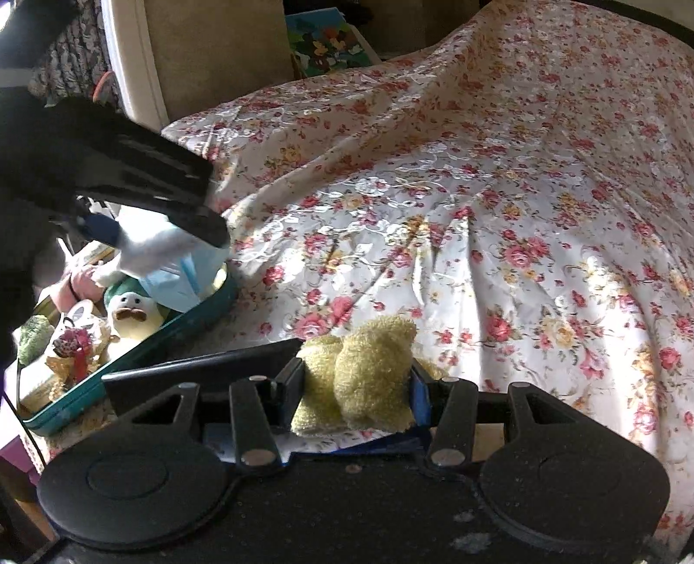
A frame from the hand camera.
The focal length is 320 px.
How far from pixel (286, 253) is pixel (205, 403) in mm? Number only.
259
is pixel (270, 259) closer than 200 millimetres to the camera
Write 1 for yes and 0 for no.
0
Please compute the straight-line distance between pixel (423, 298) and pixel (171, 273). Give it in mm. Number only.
218
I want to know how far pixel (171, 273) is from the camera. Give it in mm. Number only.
250
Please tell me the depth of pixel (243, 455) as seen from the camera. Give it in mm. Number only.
56
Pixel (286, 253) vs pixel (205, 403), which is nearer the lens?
pixel (205, 403)
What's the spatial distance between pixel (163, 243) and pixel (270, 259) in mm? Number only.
161
